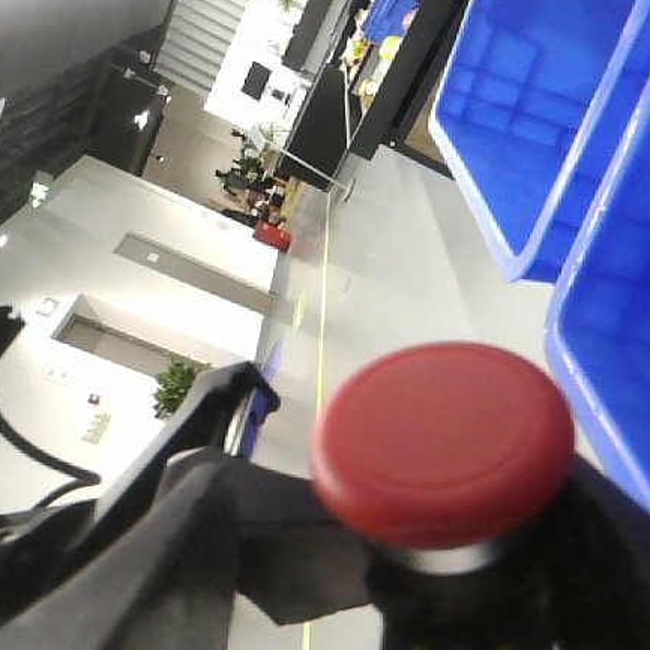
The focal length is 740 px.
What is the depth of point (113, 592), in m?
0.078
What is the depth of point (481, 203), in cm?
50.6
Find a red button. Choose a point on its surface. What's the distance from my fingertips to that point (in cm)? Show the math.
Where the fingertips would meet: pixel (389, 511), depth: about 11.7 cm
Red button: pixel (443, 445), depth: about 9.9 cm
Ahead = object depth - fingertip depth = 9.9 - 11.7 = -1.8 cm
Right of the fingertips: about 0.7 cm
Down from the fingertips: about -1.4 cm
Straight-line distance = sqrt(ahead^2 + right^2 + down^2) = sqrt((-1.8)^2 + 0.7^2 + (-1.4)^2) = 2.4 cm
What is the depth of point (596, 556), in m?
0.085
